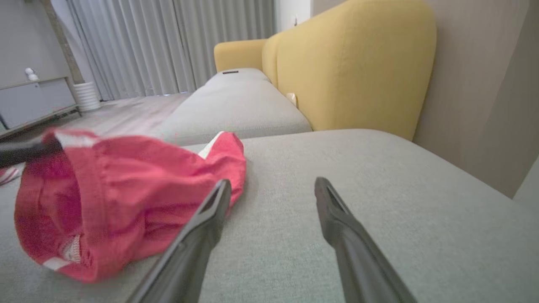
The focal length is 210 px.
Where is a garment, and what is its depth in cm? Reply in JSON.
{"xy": [126, 198], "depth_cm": 19.0}
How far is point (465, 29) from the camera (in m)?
0.487
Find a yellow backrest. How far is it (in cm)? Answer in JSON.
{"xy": [353, 63], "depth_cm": 55.1}
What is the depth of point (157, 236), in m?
0.214
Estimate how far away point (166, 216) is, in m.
0.214
